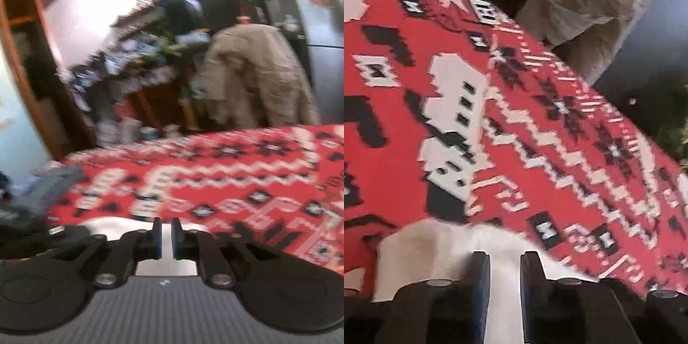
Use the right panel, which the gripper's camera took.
<question>What's the distance to the spot at (538, 333) from the camera position, in centimetres? Number only.</question>
<answer>9.8</answer>
<question>How much distance separates the camera from the spot at (662, 53), in centimetres? Number only.</question>
<answer>159.0</answer>
<question>What is the depth value of the spot at (463, 116), in centimetres? Number only.</question>
<answer>29.6</answer>
